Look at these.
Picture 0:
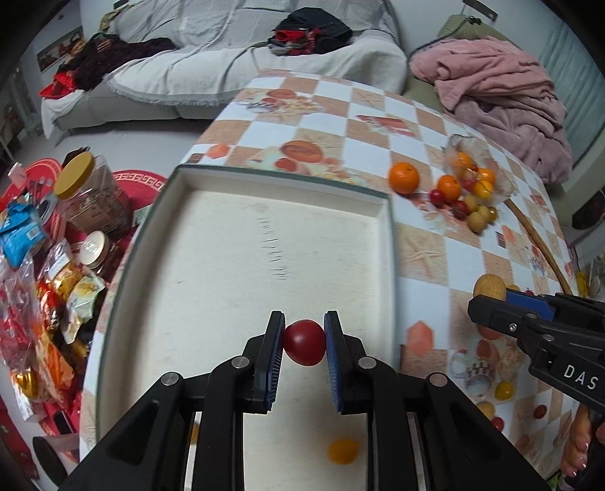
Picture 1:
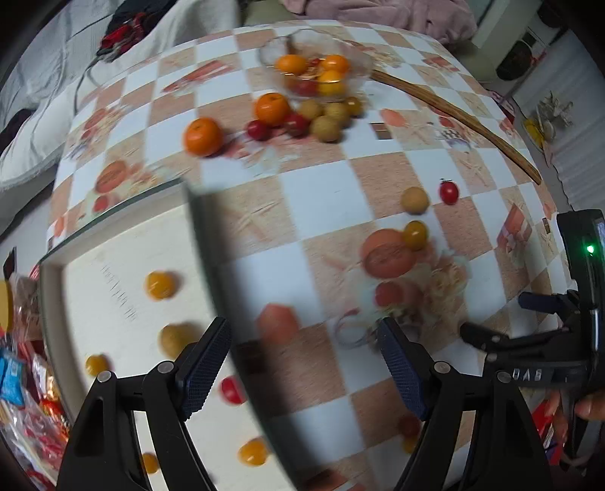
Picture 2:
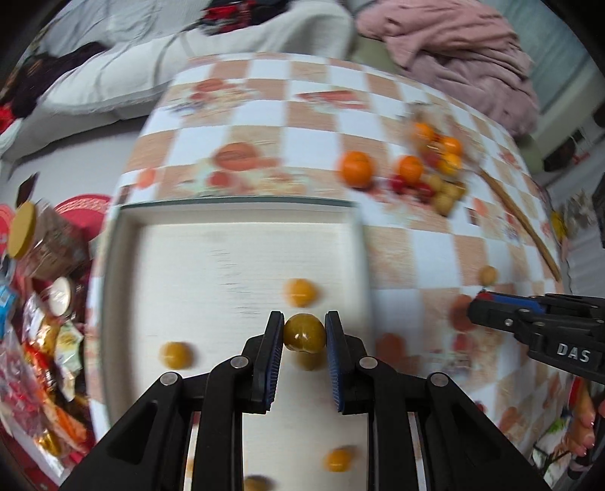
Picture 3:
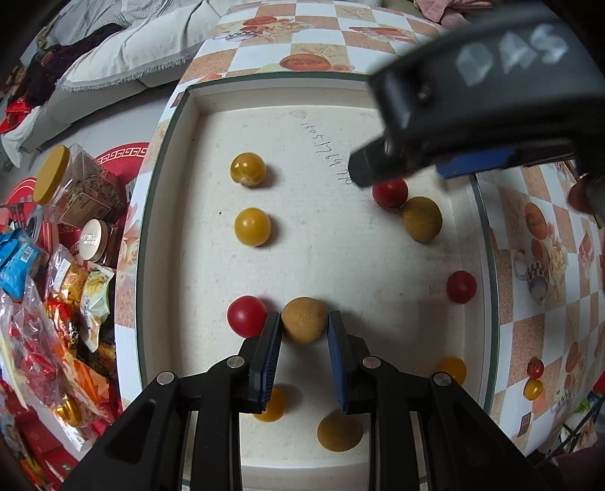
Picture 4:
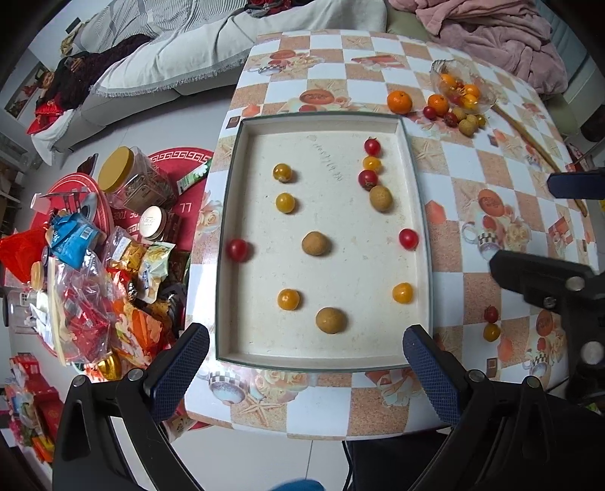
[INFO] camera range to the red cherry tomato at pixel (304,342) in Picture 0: 11.0 centimetres.
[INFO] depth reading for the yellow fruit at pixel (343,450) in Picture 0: 13.2 centimetres.
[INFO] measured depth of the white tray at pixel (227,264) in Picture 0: 18.8 centimetres.
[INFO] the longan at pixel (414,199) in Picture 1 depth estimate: 17.5 centimetres.
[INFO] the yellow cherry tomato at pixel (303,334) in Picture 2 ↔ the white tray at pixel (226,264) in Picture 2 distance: 10.4 centimetres.
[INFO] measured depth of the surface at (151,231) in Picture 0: 16.8 centimetres.
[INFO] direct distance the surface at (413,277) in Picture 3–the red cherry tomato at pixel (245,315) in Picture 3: 10.4 centimetres.
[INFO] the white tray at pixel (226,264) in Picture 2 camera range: 18.5 centimetres.
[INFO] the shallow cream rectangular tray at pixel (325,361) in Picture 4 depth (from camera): 21.8 centimetres.
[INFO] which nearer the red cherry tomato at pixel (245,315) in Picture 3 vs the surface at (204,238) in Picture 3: The red cherry tomato at pixel (245,315) in Picture 3.
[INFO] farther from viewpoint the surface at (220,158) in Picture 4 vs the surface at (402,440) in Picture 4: The surface at (220,158) in Picture 4.
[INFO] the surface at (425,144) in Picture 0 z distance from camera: 31.5 centimetres.
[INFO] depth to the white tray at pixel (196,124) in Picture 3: 16.1 centimetres.
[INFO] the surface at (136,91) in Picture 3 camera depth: 69.7 centimetres.
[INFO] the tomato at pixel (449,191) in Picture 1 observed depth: 18.5 centimetres.
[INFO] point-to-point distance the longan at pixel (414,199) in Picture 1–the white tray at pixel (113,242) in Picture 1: 27.3 centimetres.
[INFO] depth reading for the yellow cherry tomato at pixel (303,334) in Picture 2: 10.8 centimetres.
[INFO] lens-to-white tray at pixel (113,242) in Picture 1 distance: 16.6 centimetres.
